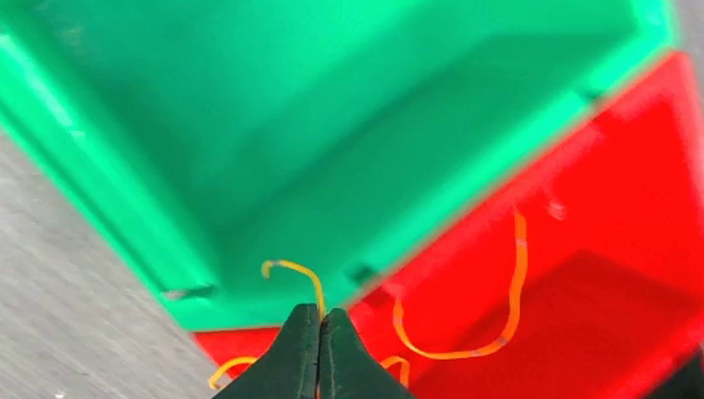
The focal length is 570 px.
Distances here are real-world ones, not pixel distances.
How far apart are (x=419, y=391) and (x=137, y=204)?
0.17 metres

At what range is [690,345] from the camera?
227mm

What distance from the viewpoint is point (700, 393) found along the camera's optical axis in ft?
1.04

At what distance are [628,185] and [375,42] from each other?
0.12 meters

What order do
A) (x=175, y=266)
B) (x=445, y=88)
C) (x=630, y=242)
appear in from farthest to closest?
(x=630, y=242) → (x=445, y=88) → (x=175, y=266)

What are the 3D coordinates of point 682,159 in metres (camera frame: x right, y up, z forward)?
(0.112, 0.013, 0.199)

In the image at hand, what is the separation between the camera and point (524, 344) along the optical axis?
0.859 feet

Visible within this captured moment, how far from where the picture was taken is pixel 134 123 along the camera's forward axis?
198 mm

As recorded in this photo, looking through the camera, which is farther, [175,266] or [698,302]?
[698,302]

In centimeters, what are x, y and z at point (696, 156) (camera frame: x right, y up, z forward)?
(11.7, 1.4, 19.9)

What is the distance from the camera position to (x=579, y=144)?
178mm

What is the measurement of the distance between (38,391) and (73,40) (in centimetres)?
13.1

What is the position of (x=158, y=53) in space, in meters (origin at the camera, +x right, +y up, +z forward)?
(-0.067, 0.050, 0.197)

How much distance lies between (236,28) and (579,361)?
0.19 m

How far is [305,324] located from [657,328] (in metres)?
0.18

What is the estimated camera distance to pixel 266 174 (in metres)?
0.22

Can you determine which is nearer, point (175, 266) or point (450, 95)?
point (175, 266)

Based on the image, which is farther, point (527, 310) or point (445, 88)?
point (527, 310)

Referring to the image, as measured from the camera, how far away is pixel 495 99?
19.4 cm

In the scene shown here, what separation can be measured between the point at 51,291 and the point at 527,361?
20.0 cm

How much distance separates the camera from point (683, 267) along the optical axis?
23.4cm

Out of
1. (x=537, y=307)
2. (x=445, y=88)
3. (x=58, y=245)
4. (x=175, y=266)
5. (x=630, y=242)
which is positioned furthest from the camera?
(x=537, y=307)

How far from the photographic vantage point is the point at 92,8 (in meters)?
0.18
